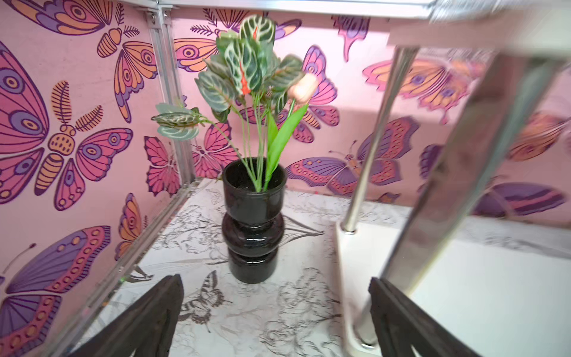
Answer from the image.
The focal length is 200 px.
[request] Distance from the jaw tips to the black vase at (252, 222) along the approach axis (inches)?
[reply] Roughly 6.1 inches.
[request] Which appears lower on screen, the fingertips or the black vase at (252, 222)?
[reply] The fingertips.
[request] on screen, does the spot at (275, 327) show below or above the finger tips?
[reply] Below.
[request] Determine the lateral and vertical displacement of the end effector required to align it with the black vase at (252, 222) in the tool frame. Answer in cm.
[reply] Left 3.3 centimeters, then down 8.9 centimeters.
